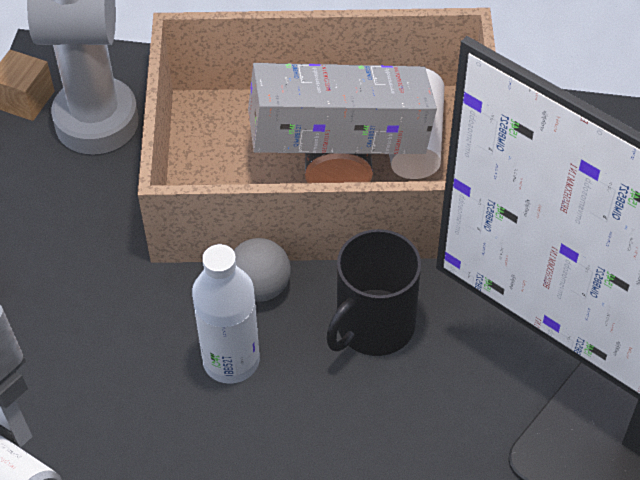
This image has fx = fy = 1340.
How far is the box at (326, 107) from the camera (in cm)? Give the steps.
Real size ≈ 19.7 cm
Endpoints: (248, 107), (436, 109)
Size in the image = √((436 − 248)² + (109 − 107)²) = 188 px
Distance from the camera = focal length × real size ÷ size in the image = 1340 × 19.7 ÷ 188 = 140.4 cm
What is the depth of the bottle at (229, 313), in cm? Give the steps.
Real size ≈ 5.6 cm
Endpoints: (196, 316), (255, 311)
Size in the image = √((255 − 196)² + (316 − 311)²) = 59 px
Distance from the camera = focal length × real size ÷ size in the image = 1340 × 5.6 ÷ 59 = 127.2 cm
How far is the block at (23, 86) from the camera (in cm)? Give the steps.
Real size ≈ 7.1 cm
Endpoints: (14, 114), (33, 57)
Size in the image = √((33 − 14)² + (114 − 57)²) = 60 px
Distance from the camera = focal length × real size ÷ size in the image = 1340 × 7.1 ÷ 60 = 158.6 cm
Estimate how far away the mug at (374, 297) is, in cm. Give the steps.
Real size ≈ 13.2 cm
Endpoints: (368, 354), (383, 230)
Size in the image = √((383 − 368)² + (354 − 230)²) = 125 px
Distance from the camera = focal length × real size ÷ size in the image = 1340 × 13.2 ÷ 125 = 141.5 cm
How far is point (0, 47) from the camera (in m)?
2.703
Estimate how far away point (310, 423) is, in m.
1.334
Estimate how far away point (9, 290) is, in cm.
143.1
